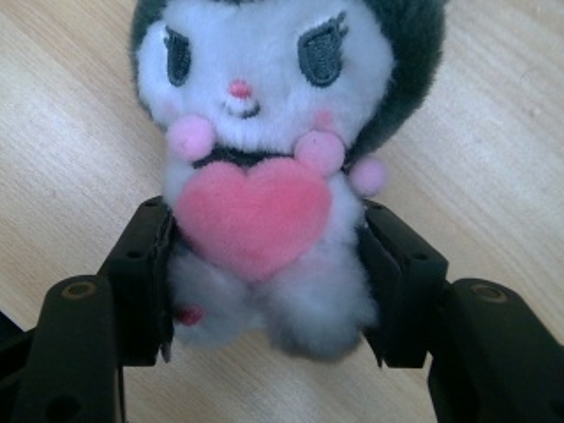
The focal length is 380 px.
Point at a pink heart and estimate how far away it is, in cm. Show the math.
Position in the image: (251, 214)
Edges: (189, 180), (314, 242)
Span in pixels = sqrt((314 - 189)**2 + (242 - 180)**2) = 140 px
True span ~ 2.4 cm
Depth = focal length * true span / span in pixels = 380 * 2.4 / 140 = 6.5 cm
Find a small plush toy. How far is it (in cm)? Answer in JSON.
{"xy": [282, 81], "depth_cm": 6.4}
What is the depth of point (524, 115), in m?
0.132
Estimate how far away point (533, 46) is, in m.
0.130
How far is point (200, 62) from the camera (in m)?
0.068
